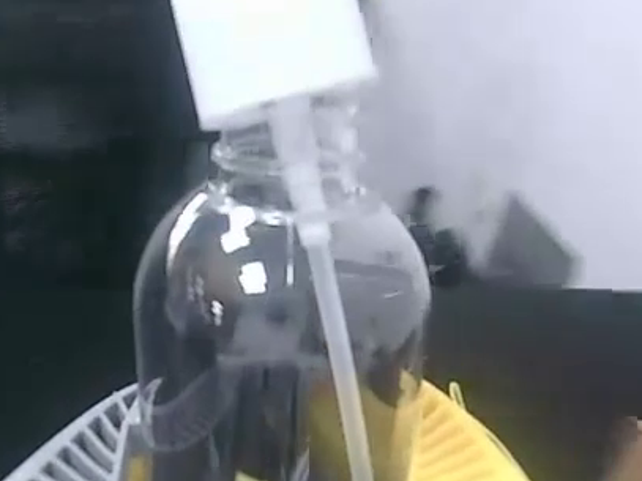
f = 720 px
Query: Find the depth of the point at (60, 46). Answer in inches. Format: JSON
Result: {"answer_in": 42.8}
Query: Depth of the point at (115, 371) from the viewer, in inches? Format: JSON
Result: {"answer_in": 14.8}
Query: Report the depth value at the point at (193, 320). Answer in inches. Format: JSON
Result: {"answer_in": 3.7}
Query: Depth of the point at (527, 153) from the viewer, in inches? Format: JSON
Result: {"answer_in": 42.3}
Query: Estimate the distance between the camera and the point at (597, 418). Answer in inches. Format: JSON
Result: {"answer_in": 14.9}
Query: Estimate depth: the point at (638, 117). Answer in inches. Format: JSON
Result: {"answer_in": 35.5}
